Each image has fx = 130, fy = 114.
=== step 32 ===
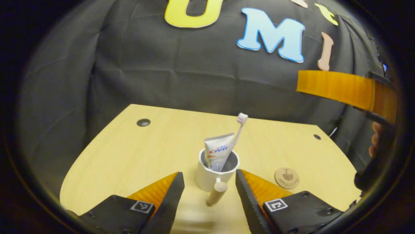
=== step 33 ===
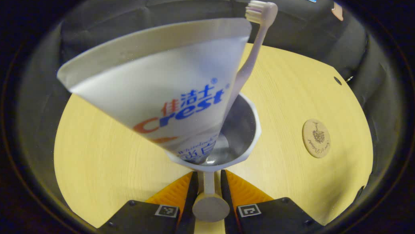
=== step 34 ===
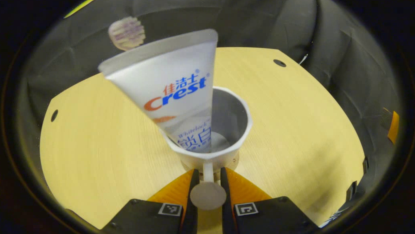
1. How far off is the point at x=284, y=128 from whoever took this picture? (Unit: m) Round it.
0.24 m
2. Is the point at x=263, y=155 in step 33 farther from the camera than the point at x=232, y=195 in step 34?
Yep
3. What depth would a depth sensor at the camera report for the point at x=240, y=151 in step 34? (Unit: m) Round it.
0.21 m
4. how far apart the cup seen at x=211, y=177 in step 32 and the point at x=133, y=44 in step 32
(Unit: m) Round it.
0.78 m
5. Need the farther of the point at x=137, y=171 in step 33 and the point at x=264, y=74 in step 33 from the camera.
The point at x=264, y=74 in step 33
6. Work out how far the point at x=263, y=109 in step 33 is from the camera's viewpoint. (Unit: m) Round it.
0.25 m
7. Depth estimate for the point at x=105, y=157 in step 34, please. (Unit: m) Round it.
0.19 m
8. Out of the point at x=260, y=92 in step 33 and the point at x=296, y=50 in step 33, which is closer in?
The point at x=260, y=92 in step 33
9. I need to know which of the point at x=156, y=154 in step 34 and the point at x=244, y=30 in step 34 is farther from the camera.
The point at x=244, y=30 in step 34
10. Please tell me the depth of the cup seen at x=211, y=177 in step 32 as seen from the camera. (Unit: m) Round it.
0.23 m
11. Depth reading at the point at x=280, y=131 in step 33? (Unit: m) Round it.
0.22 m
